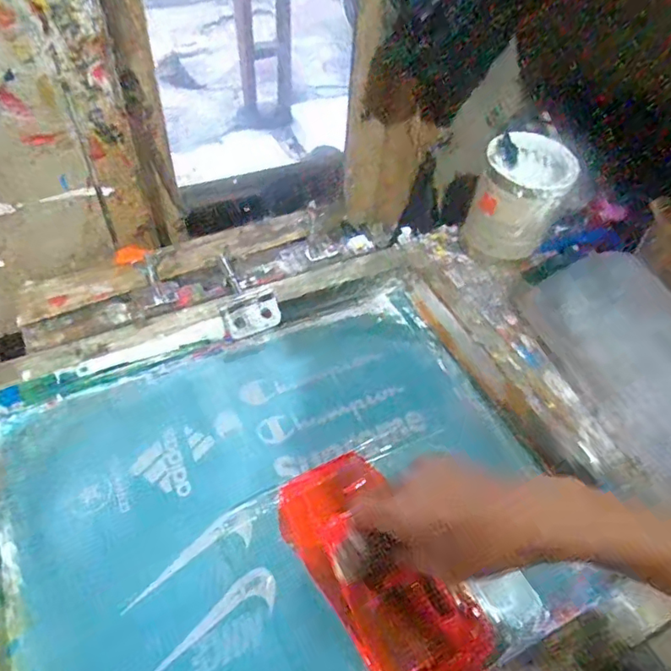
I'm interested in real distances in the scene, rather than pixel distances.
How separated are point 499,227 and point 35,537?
1.965 ft

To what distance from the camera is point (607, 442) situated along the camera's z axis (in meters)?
0.562

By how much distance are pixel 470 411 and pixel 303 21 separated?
2247 millimetres

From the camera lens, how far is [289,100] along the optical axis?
2453 mm

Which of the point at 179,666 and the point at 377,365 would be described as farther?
the point at 377,365

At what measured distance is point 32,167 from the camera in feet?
1.921

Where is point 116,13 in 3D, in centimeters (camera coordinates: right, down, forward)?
(-24.8, -36.4, 59.6)

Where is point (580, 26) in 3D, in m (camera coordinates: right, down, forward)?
(0.307, -0.388, 0.662)

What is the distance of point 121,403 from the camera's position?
1.796 feet

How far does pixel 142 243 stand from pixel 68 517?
0.378 meters

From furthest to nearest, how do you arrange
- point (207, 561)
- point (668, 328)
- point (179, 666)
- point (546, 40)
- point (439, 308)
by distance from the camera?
point (546, 40), point (439, 308), point (668, 328), point (207, 561), point (179, 666)

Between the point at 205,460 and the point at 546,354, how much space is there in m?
0.406

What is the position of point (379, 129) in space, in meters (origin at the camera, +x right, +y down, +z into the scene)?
(0.075, -0.346, 0.884)

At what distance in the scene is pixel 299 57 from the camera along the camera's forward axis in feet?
7.740

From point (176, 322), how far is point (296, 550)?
275 millimetres

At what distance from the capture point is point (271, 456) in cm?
52.3

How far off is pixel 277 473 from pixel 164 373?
0.175m

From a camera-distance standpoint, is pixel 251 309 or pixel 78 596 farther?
pixel 251 309

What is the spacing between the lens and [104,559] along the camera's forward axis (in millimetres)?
456

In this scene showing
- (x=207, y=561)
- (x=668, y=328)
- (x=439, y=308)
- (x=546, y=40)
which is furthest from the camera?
(x=546, y=40)

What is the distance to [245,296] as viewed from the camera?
0.576 meters

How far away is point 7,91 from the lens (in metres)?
0.522

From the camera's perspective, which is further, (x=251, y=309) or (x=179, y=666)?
(x=251, y=309)
